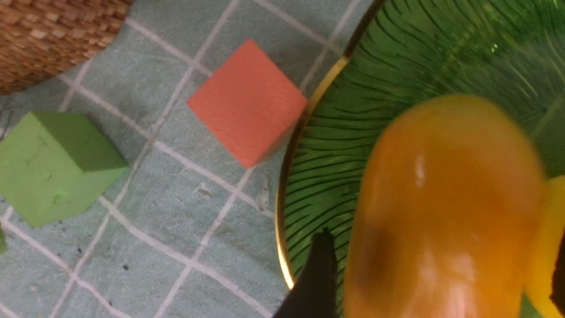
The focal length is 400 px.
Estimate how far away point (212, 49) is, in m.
0.19
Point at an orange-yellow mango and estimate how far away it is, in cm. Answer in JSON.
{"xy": [446, 207], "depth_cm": 12.1}
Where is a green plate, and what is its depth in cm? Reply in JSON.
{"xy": [397, 53], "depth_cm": 15.8}
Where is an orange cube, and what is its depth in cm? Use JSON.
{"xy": [247, 101], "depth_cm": 15.6}
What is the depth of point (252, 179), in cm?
19.5
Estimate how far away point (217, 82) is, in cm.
15.7
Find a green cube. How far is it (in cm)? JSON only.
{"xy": [53, 168], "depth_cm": 16.5}
